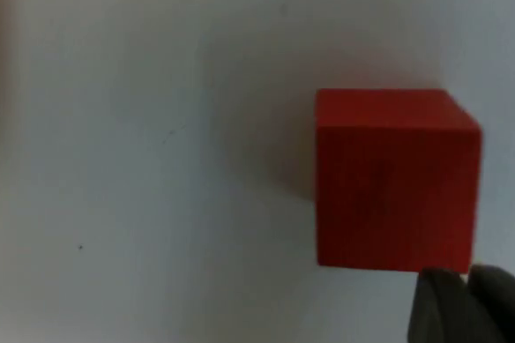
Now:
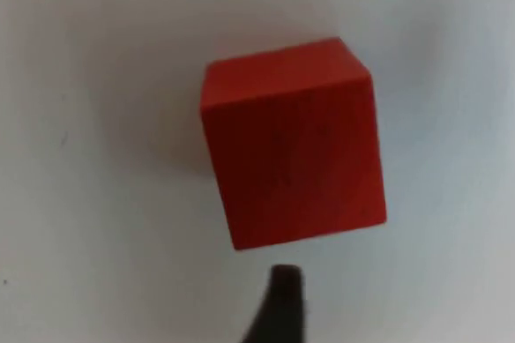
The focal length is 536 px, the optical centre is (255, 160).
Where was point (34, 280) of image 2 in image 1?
[107, 253]
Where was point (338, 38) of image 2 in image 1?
[445, 90]
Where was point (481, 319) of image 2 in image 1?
out of view
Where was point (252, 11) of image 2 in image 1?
[370, 50]
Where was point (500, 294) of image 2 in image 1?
out of view
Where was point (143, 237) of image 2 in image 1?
[215, 236]
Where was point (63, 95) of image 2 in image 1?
[180, 90]
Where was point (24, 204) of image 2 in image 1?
[118, 180]
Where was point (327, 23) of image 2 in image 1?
[437, 75]
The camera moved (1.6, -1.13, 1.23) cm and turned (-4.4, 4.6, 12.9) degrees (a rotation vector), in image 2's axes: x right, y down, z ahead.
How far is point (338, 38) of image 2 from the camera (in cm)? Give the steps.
Match in image 1: (445, 90)
Lens distortion: small
Corrected for the turn = (445, 90) rotated by (4.4, -4.6, -12.9) degrees = (376, 14)
Shift in x = 376 - 338 = 38 px
Pixels from centre = 376 - 255 = 121 px
Depth = (focal length · move right - pixels from centre · move ahead) / shift = (536 · 1.6 - 121 · 1.23) / 38 = (857.6 - 148.83) / 38 = 708.77 / 38 = 18.7 cm
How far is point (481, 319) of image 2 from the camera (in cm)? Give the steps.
Match in image 1: out of view, so can't triangulate
Depth by eye ≈ 24.3 cm
